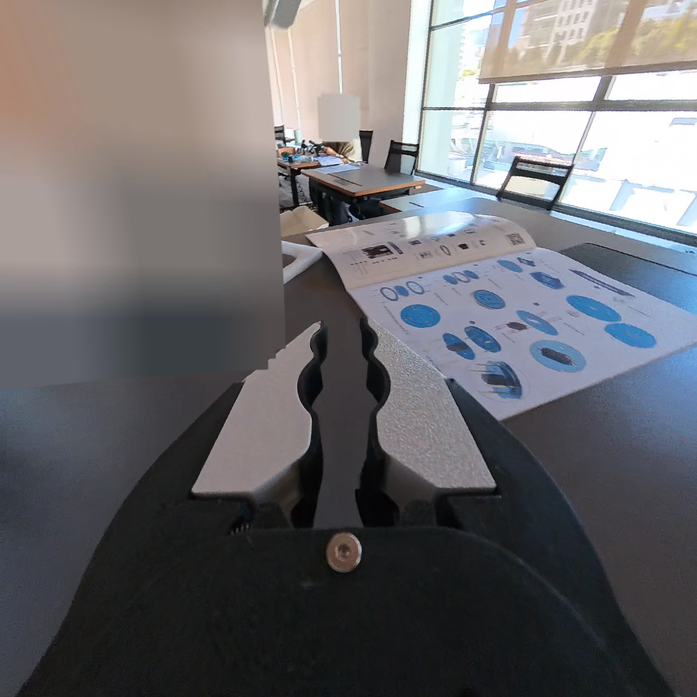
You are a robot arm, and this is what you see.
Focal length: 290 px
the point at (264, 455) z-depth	7.1 centimeters
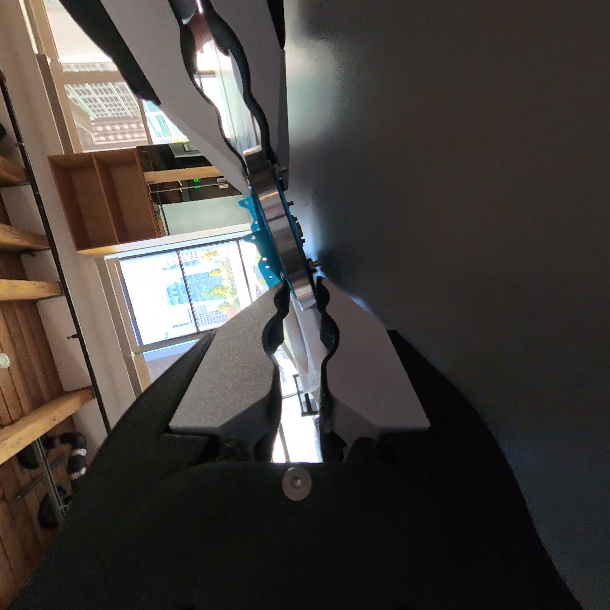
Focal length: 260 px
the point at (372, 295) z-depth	10.8 centimeters
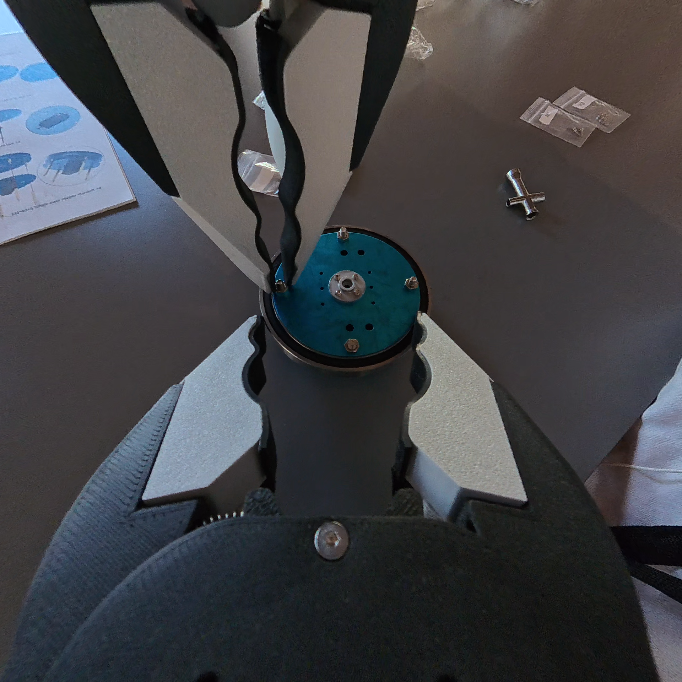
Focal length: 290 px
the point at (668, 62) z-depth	33.2 centimeters
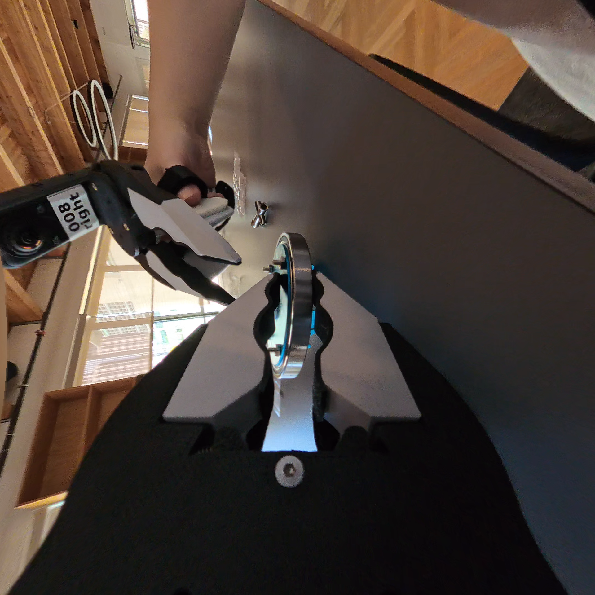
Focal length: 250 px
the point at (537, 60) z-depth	13.3 centimeters
